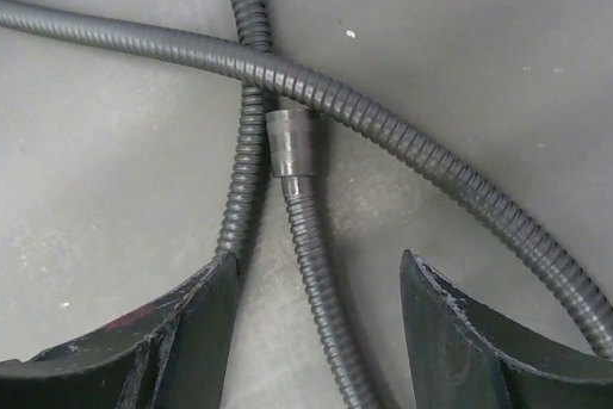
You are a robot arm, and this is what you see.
Which way should the end effector shift to line up with the dark-grey metal-tipped hose at (x=242, y=211), left or right?
Answer: Left
How far ahead of the fingertips is the dark-grey metal-tipped hose at (x=242, y=211), measured along the gripper's pointing direction? No need to be exact.
Answer: Approximately 4 cm
